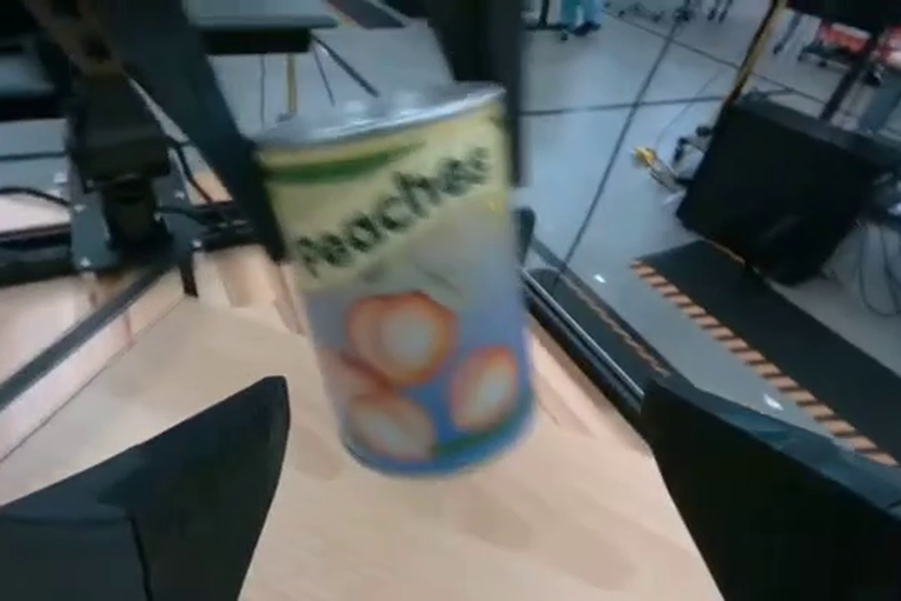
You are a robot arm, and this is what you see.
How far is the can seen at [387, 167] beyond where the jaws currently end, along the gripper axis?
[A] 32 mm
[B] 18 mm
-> B
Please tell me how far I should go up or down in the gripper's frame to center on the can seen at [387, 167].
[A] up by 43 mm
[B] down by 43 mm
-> A
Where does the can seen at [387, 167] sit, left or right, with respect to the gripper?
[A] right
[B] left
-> B
